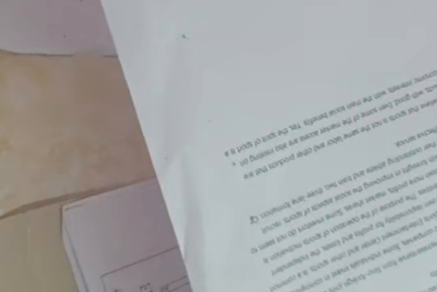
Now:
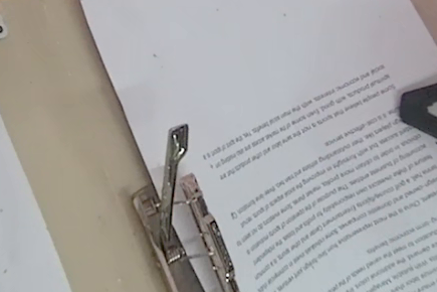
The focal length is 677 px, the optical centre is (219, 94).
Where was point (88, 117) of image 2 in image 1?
out of view
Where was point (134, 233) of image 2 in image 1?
out of view
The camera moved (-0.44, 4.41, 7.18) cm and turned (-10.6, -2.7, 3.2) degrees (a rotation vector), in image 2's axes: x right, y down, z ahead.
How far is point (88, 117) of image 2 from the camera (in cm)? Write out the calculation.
Match in image 1: out of view, so can't triangulate
Estimated depth: about 32.8 cm
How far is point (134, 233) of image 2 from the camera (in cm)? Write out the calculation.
Match in image 1: out of view, so can't triangulate
Estimated depth: about 32.9 cm
